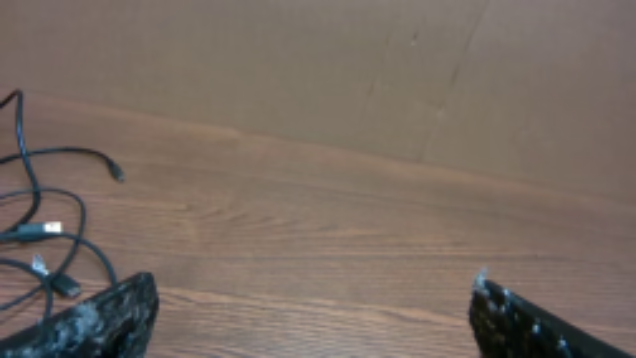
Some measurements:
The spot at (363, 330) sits 29.1cm from the camera.
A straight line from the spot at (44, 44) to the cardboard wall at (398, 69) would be 59.3cm long.
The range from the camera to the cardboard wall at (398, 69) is 57.9cm.
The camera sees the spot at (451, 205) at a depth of 54.0cm.
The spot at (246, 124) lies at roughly 60.8cm from the camera.
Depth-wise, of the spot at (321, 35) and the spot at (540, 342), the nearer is the spot at (540, 342).
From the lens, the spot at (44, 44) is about 51.8cm away.
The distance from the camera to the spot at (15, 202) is 32.6cm.
